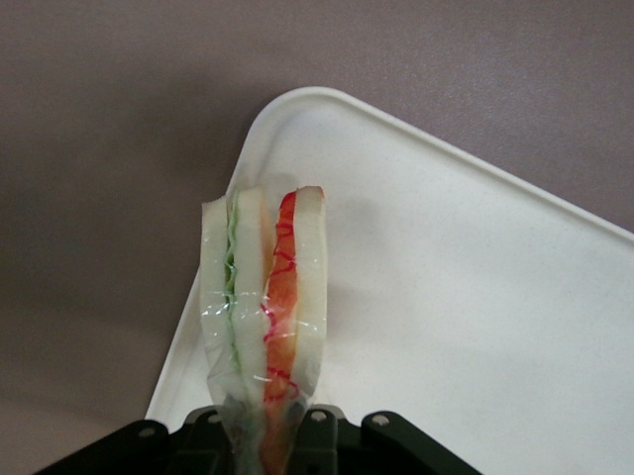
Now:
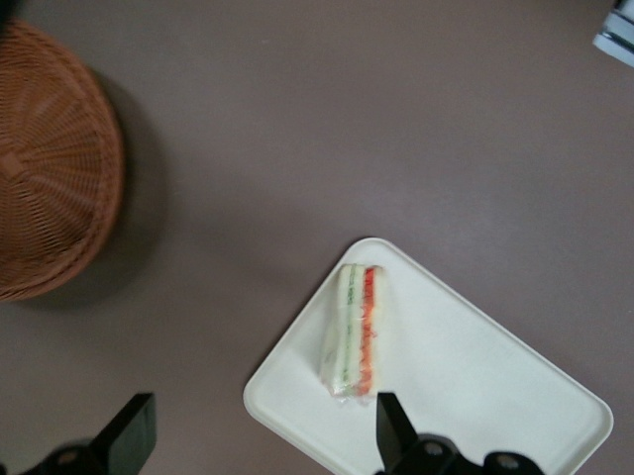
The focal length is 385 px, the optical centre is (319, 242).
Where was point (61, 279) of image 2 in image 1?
out of view
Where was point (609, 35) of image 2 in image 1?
out of view
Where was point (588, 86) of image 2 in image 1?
out of view
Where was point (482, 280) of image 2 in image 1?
[581, 135]
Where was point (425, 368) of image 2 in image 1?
[469, 348]
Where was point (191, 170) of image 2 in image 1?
out of view
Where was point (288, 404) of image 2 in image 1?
hidden
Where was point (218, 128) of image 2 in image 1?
out of view
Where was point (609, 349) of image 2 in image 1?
out of view
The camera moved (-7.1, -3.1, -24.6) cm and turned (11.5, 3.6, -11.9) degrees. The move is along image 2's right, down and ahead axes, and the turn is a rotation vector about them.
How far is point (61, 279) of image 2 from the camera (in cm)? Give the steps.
In image 1: out of view, so can't triangulate
Depth by eye ~ 40.5 cm
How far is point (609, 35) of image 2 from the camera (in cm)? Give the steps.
In image 1: out of view, so can't triangulate
Depth by eye ~ 40.1 cm
